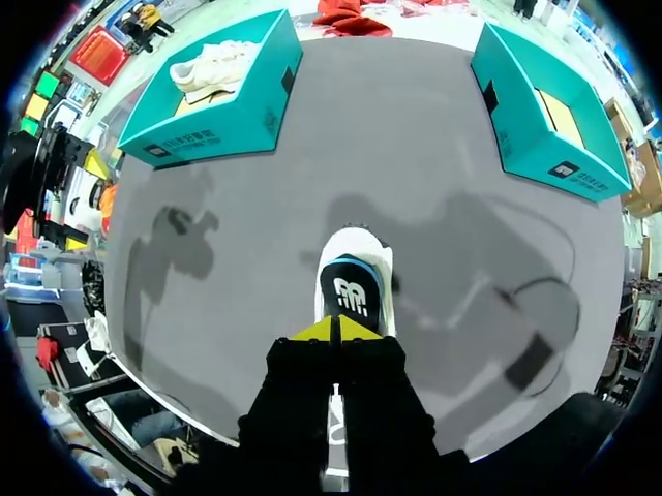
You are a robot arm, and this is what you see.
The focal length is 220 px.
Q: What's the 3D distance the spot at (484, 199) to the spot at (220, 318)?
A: 0.480 m
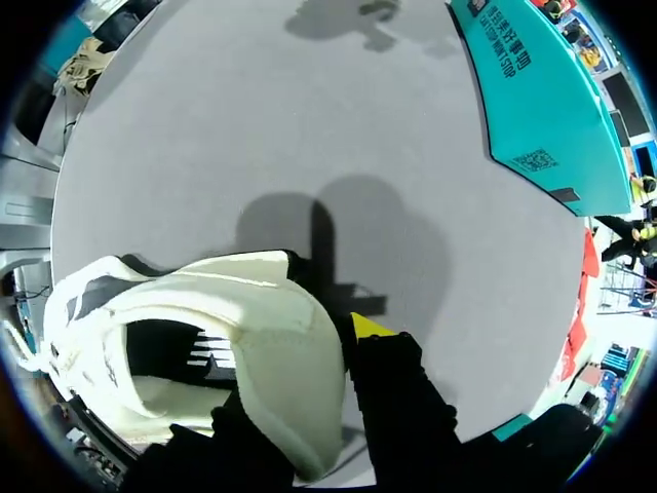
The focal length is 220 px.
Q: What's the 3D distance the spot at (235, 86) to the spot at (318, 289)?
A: 0.191 m
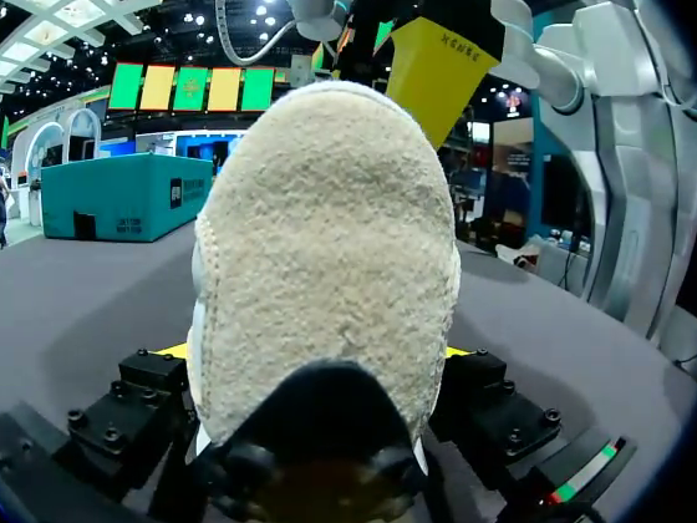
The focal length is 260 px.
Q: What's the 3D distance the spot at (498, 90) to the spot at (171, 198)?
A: 4.937 m
